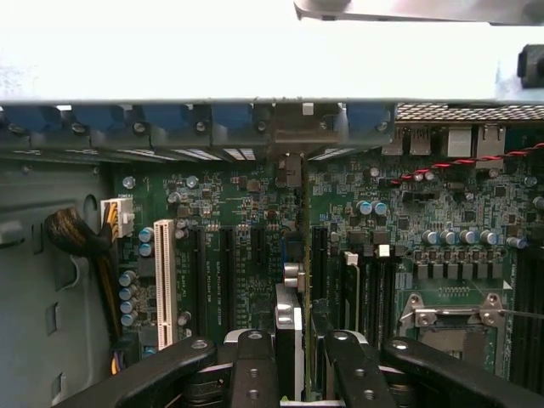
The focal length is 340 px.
what depth is the green motherboard seen at column 246, row 254 at
(in cm) Roughly is fine. Format: JSON
Answer:
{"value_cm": 23}
Looking at this photo, what's the depth of the surface at column 492, row 201? (in cm) Roughly is fine. Format: JSON
Answer:
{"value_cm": 23}
Would you say the surface at column 30, row 46 or the surface at column 452, row 275 is farther from the camera? Format: JSON
Answer:
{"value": "surface at column 452, row 275"}
